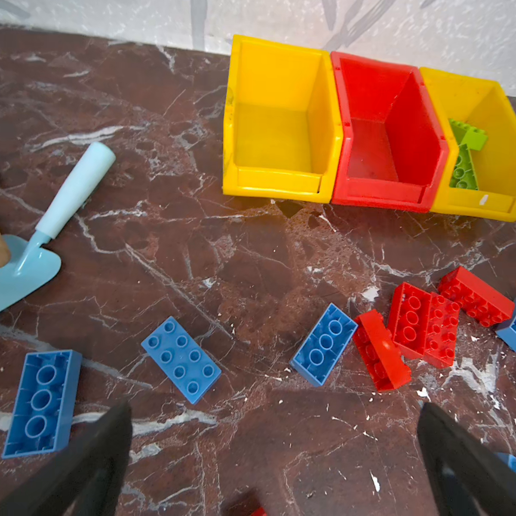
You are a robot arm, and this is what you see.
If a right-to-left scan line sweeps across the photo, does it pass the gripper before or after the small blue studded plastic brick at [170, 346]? before
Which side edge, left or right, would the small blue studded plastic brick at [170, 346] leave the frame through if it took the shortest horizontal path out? left
